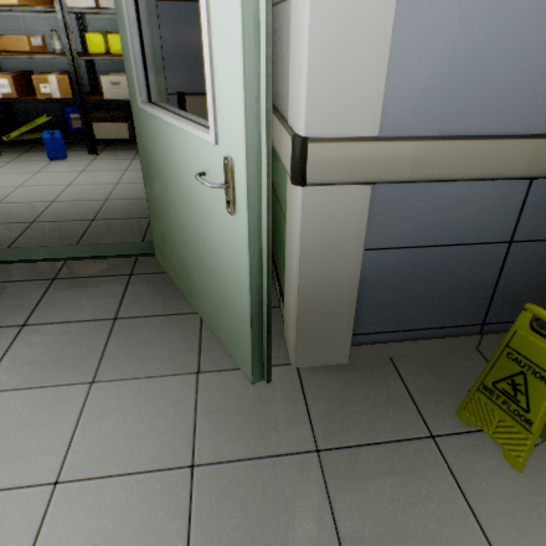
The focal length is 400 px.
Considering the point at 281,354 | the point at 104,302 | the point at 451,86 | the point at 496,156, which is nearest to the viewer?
the point at 451,86

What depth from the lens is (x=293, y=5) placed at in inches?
55.9

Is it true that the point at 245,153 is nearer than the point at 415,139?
Yes

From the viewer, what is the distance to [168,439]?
169 centimetres

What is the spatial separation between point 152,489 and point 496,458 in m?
1.36

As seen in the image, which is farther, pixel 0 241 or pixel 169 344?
pixel 0 241

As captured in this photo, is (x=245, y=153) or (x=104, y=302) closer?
(x=245, y=153)

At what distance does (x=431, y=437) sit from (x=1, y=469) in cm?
172

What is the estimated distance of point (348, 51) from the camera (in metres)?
1.31

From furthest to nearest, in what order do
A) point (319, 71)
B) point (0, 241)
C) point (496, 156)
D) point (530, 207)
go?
point (0, 241) → point (530, 207) → point (496, 156) → point (319, 71)

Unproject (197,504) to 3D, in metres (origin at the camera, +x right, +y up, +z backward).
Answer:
(-0.27, -0.83, -1.46)

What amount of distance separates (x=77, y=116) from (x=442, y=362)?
562 centimetres

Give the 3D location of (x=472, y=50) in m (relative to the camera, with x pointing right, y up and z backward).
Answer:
(0.71, 0.80, -1.38)

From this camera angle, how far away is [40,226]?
3477 mm

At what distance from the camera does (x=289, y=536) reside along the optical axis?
1.36 meters

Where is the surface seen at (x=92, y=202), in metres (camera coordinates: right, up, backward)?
(-1.77, 0.70, -3.95)

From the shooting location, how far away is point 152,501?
1.47 m

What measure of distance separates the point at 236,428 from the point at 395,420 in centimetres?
70

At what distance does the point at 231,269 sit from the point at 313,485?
0.91 metres

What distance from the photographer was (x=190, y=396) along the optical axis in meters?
1.88

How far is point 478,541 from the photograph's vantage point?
4.40 ft

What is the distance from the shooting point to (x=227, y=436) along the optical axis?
1699mm

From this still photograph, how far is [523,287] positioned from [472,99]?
1033 mm
